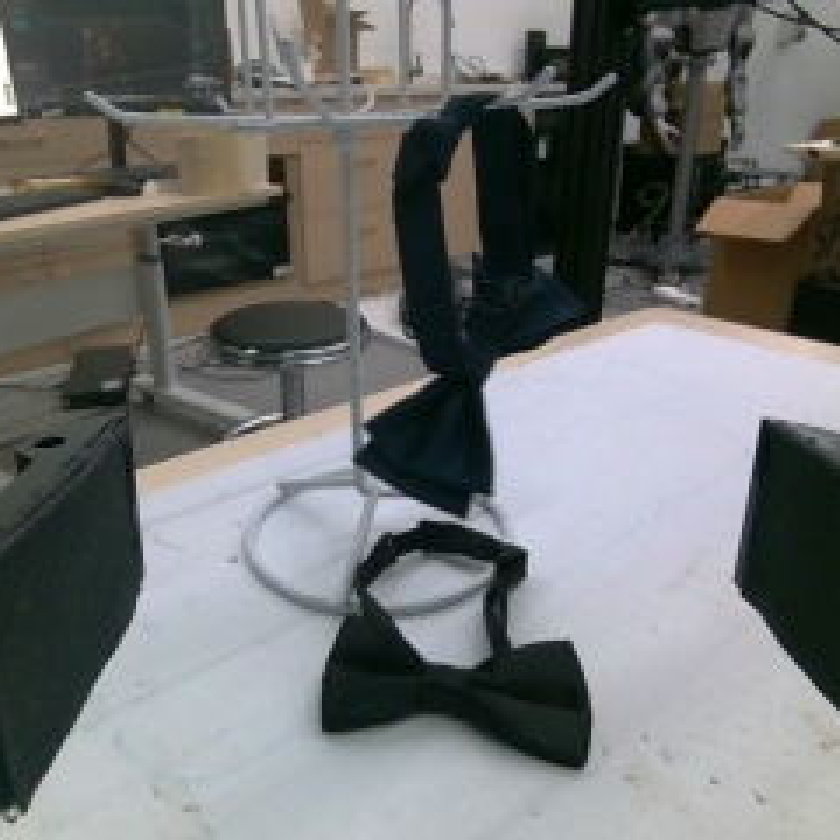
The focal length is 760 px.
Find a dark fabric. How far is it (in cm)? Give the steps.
Pixel: (519, 694)
Edge pixels: (346, 620), (574, 654)
Apparent span = sqrt((574 - 346)**2 + (654 - 620)**2) = 231 px
Actual span ~ 8.9 cm
Depth = focal length * actual span / apparent span = 760 * 8.9 / 231 = 29.3 cm
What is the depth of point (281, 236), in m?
2.993
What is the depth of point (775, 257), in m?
2.104
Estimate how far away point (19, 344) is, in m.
1.830
